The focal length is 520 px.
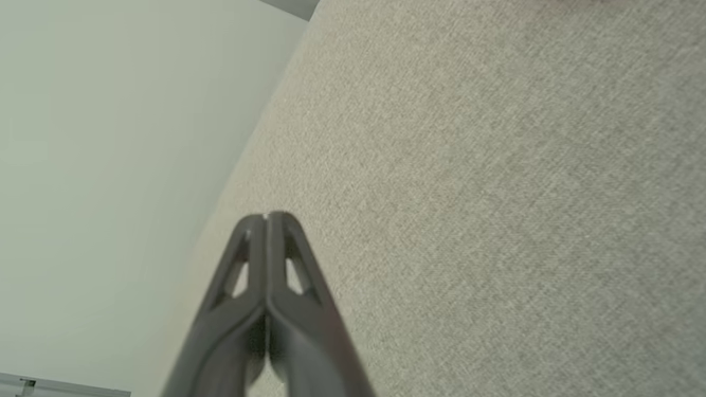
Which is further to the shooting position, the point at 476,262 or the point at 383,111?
the point at 383,111

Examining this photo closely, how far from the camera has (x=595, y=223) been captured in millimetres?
178

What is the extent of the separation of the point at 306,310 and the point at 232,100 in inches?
29.82

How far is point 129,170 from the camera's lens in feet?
2.690

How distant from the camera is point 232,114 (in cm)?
80.9

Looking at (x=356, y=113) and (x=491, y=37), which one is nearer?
(x=491, y=37)

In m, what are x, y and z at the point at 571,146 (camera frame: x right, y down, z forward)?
(0.071, -0.018, 0.191)

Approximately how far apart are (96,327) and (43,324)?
10.7 centimetres

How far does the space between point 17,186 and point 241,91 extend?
1.345 feet

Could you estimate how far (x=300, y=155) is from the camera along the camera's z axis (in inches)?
14.19

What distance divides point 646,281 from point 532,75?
0.275 feet

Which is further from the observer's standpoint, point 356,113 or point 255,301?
point 356,113

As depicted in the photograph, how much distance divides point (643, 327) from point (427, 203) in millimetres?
96

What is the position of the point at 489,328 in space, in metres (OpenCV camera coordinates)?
(0.047, 0.046, 0.200)

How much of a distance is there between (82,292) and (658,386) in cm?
101.3

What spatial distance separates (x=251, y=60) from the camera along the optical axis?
76.6 cm

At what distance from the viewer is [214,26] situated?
0.721m

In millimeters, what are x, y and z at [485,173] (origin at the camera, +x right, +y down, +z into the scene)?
(50, -10, 216)

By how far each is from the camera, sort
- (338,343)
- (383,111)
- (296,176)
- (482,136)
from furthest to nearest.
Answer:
(296,176)
(383,111)
(482,136)
(338,343)

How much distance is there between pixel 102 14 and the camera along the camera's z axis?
663mm

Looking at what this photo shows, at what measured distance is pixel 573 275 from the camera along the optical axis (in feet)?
0.593

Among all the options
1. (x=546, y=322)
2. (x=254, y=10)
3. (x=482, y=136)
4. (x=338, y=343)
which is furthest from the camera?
(x=254, y=10)

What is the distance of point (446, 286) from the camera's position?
219 mm
